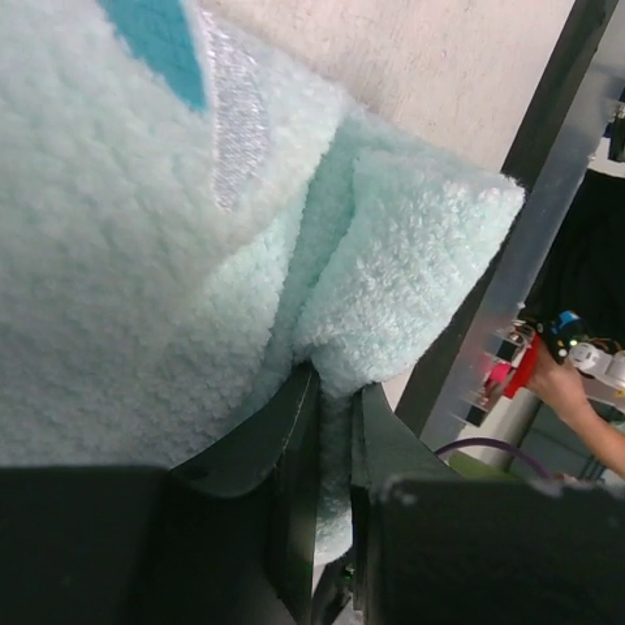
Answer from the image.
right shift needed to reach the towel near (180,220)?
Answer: no
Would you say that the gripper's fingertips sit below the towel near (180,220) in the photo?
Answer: yes
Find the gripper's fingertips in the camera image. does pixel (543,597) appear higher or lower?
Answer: lower
